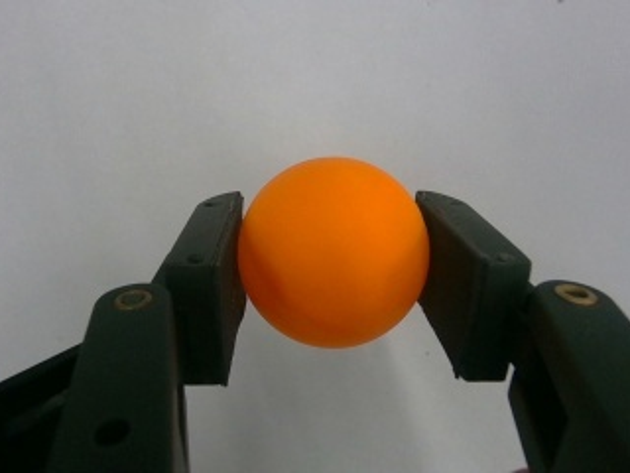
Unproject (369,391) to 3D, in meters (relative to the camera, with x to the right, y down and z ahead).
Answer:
(0.020, 0.058, 0.162)

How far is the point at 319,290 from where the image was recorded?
88 mm

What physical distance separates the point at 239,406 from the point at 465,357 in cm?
10.7

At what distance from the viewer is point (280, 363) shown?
6.45 inches

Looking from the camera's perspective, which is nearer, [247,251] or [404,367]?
[247,251]

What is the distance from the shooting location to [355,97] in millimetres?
171

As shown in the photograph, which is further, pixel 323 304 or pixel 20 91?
pixel 20 91

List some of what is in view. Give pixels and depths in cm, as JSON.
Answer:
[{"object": "orange ball", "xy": [333, 253], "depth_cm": 8.7}]

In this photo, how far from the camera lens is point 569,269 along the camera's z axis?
0.539 feet

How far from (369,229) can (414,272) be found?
1.4 centimetres

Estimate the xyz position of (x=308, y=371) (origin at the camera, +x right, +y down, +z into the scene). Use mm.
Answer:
(-3, 52, 163)

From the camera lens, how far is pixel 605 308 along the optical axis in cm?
7.0

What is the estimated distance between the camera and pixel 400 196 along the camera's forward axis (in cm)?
9.6

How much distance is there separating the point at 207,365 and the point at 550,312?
0.196 feet

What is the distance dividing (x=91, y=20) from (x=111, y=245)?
9.6 cm

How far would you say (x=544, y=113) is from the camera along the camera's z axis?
169 millimetres

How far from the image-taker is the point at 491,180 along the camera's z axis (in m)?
0.167

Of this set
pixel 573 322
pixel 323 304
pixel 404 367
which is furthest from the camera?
pixel 404 367
